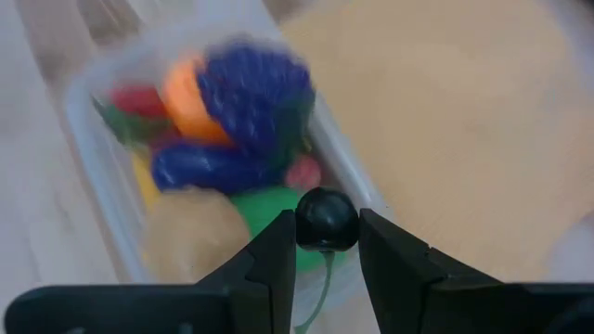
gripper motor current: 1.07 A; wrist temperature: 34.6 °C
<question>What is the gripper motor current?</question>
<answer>1.07 A</answer>
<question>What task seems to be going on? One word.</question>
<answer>Sorting</answer>
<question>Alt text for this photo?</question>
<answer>A black gripper holds a dark round object with a green stem over a clear bin of colorful toy produce.</answer>
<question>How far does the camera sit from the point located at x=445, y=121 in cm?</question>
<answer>17.9</answer>
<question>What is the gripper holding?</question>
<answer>It is holding a dark, shiny round object with a thin green stem.</answer>
